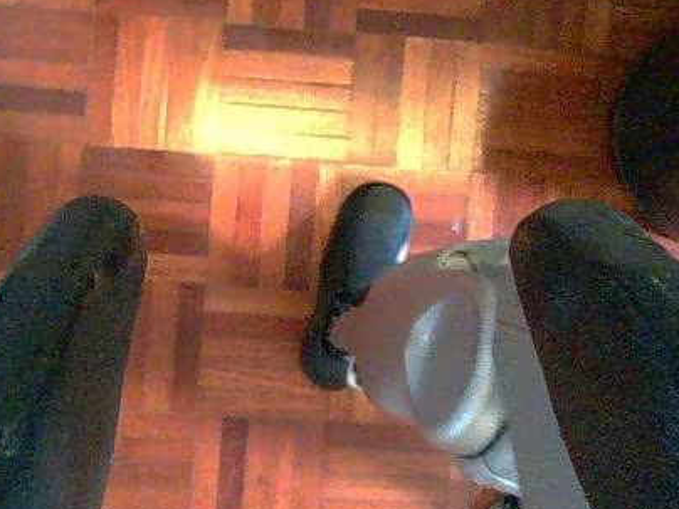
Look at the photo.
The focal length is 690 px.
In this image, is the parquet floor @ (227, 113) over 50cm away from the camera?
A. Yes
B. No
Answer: A. Yes
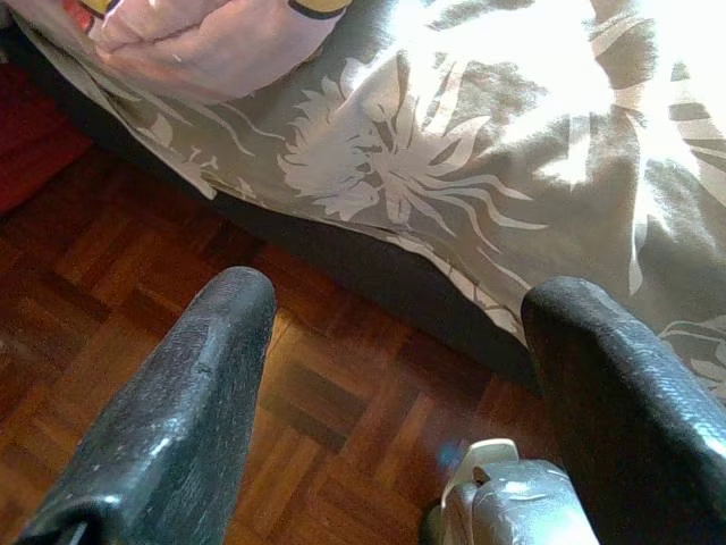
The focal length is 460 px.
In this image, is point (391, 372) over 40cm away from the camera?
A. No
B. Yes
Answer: B. Yes
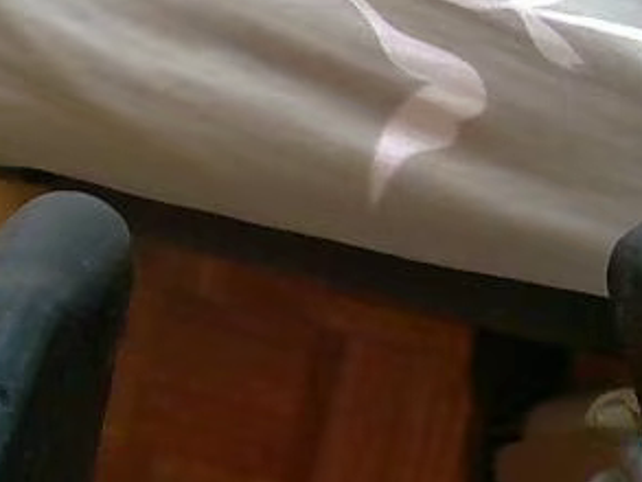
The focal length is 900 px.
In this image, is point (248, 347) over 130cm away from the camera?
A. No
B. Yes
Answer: A. No
